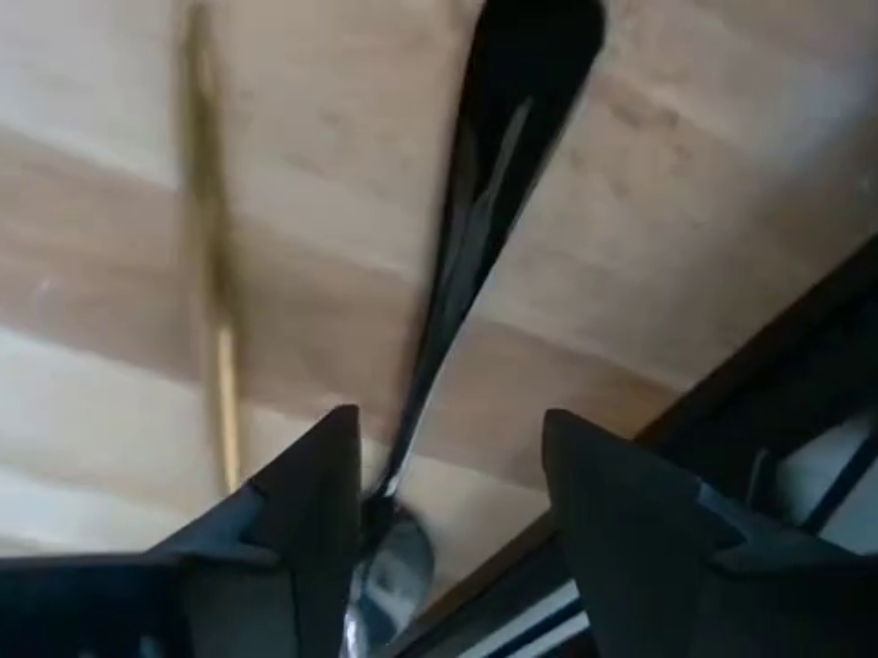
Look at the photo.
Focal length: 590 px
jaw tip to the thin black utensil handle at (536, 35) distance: 0.07 m
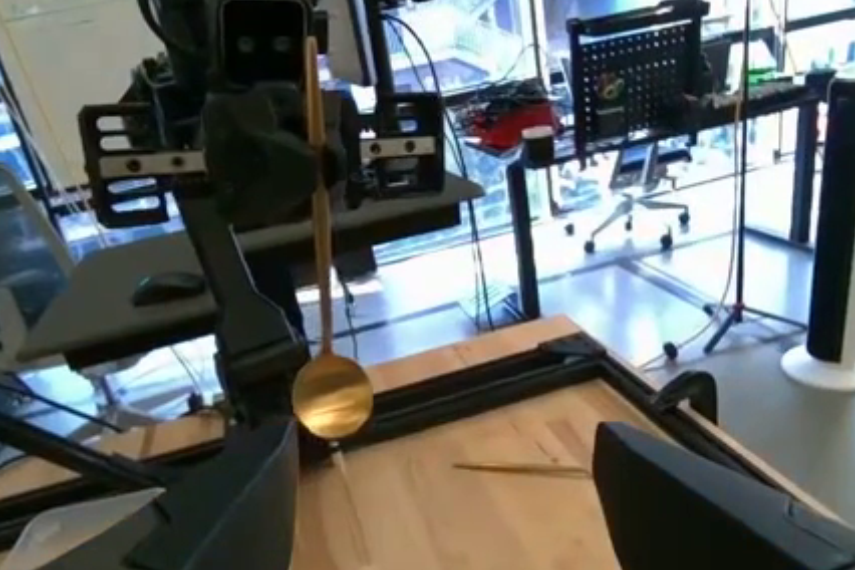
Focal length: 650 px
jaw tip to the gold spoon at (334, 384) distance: 0.20 m
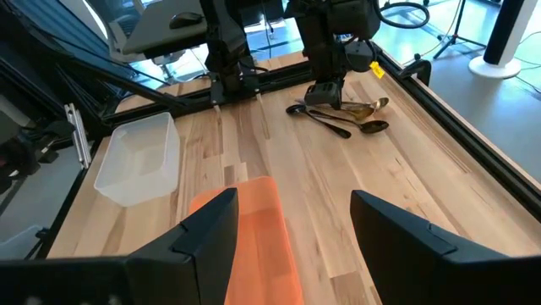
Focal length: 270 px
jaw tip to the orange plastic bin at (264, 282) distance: 0.29 m
